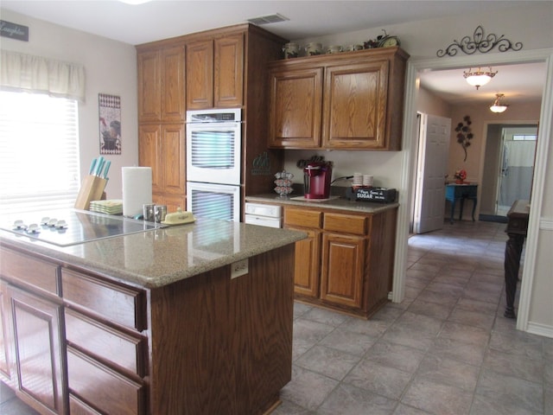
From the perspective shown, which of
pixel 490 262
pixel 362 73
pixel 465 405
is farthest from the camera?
pixel 490 262

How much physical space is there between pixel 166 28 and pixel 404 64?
2.15 meters

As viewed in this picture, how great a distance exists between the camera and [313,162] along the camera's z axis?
364 centimetres

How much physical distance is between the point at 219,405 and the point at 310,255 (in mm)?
1792

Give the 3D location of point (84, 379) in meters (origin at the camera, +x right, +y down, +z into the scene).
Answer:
(-0.77, 0.69, 1.58)

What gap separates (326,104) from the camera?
11.1 ft

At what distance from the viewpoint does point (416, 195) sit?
6.48 m

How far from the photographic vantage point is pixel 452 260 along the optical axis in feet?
16.3

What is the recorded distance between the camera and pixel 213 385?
159cm

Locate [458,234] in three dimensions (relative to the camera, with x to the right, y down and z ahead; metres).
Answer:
(3.06, 0.46, 6.64)

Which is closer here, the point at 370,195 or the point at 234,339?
the point at 234,339

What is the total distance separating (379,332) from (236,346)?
5.16 ft

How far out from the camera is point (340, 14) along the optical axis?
3.09 metres

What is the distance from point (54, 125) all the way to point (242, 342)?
9.77 feet

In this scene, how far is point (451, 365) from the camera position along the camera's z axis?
248cm

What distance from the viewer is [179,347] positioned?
142 cm

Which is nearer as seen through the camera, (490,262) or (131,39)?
(131,39)

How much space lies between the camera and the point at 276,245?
176 centimetres

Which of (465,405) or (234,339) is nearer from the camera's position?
(234,339)

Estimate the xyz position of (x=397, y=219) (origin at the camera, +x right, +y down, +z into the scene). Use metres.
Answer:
(1.05, 0.10, 3.44)

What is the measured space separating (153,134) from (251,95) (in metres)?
1.29

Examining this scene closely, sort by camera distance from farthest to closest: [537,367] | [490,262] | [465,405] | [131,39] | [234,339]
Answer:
[490,262]
[131,39]
[537,367]
[465,405]
[234,339]

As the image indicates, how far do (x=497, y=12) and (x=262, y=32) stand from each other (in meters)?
1.86
